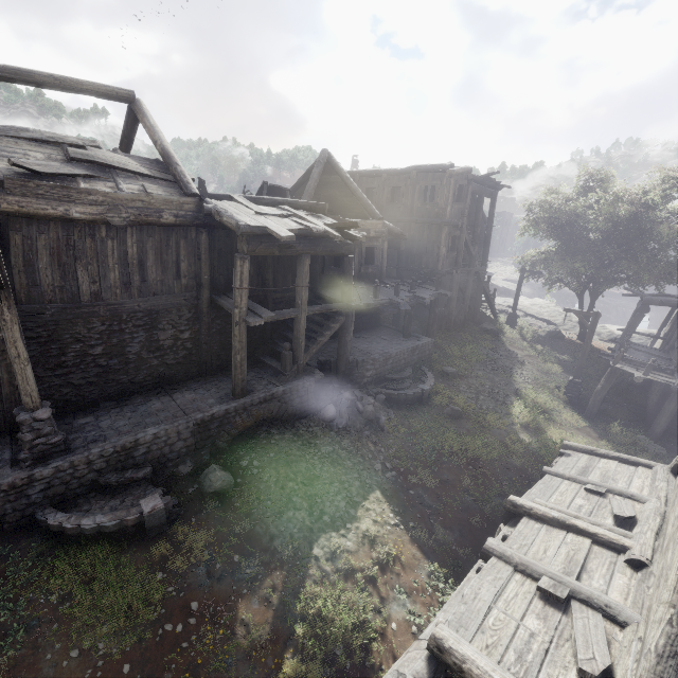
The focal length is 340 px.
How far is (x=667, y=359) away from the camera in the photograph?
1736 cm

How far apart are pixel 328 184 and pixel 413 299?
8.07 metres

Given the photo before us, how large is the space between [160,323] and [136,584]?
676 centimetres

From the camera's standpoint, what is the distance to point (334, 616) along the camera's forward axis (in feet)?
22.4

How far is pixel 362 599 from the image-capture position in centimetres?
750

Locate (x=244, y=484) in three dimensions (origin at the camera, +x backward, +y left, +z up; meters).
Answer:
(-9.18, 2.57, -3.94)

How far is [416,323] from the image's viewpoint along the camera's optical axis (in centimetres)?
2266

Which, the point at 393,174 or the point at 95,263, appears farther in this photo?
the point at 393,174

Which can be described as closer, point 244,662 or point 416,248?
point 244,662

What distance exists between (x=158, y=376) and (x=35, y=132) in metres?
7.25

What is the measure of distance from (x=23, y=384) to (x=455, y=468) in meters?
12.1

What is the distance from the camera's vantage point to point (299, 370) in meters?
12.3

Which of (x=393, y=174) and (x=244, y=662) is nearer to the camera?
(x=244, y=662)

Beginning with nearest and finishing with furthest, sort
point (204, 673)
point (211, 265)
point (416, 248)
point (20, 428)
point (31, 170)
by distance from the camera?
point (204, 673)
point (20, 428)
point (31, 170)
point (211, 265)
point (416, 248)

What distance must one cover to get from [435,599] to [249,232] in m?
10.2

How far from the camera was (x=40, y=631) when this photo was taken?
597 cm

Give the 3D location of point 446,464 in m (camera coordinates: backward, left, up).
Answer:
(-11.83, -3.75, -4.38)

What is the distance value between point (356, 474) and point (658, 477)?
26.6 feet

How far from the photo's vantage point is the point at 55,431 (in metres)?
7.63

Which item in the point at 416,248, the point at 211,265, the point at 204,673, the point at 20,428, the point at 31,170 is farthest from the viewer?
the point at 416,248

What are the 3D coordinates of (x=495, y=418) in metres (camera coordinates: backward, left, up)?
(-14.55, -6.71, -3.43)

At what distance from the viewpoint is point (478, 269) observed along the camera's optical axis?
2402 centimetres

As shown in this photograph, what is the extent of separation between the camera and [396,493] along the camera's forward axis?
33.9 feet
